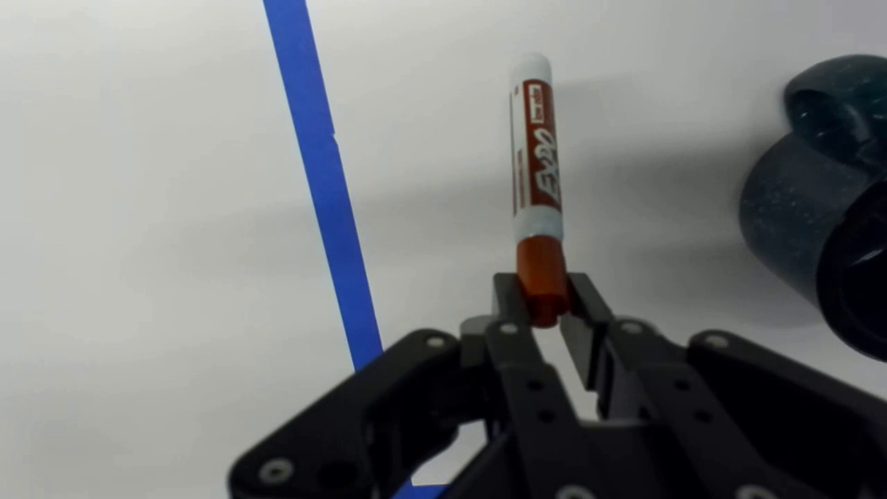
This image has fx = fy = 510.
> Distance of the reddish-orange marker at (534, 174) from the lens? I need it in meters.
0.18 meters
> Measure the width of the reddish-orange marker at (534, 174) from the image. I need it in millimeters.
16 millimeters
